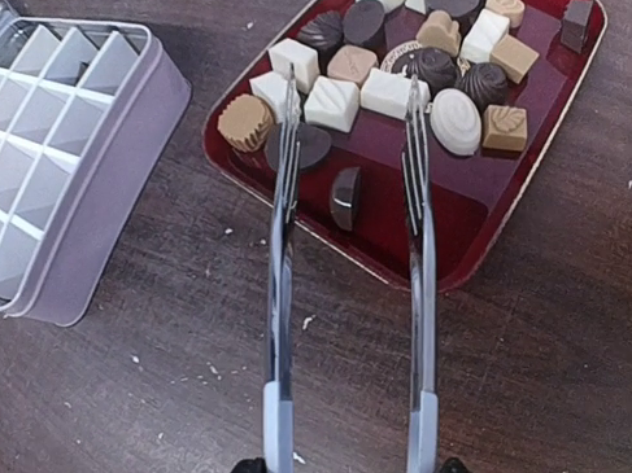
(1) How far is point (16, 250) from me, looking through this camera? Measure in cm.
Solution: About 22.1 centimeters.
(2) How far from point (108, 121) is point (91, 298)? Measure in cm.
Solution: About 10.8 centimeters.
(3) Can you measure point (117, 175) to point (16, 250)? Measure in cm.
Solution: About 7.9 centimeters.
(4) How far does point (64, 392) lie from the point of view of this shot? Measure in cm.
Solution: About 23.1 centimeters.
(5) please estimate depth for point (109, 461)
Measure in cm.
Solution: About 21.4 centimeters.
